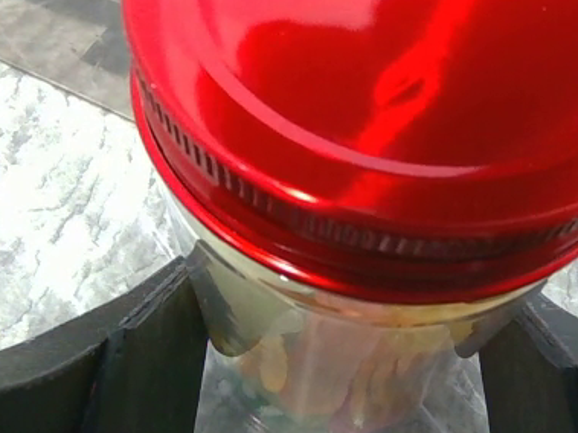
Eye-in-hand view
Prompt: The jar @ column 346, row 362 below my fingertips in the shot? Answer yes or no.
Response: yes

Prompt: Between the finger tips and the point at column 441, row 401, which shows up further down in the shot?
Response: the point at column 441, row 401

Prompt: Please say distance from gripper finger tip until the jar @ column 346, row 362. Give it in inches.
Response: about 2.5 inches

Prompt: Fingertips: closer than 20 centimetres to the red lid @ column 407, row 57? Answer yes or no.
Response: yes

